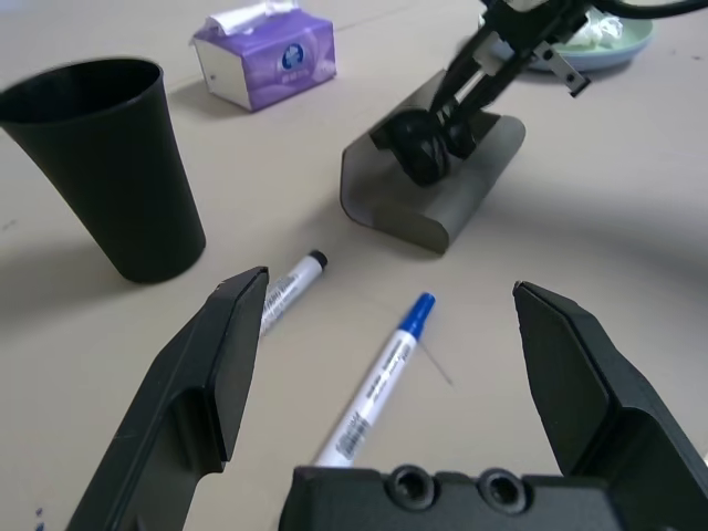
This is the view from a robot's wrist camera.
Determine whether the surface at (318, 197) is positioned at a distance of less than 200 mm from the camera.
Nope
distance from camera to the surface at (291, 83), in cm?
About 46.6 cm
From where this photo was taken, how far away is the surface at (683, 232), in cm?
About 29.6 cm
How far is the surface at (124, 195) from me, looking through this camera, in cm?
About 23.7 cm
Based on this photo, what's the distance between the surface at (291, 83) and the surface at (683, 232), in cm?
About 38.0 cm
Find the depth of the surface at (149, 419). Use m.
About 0.070 m
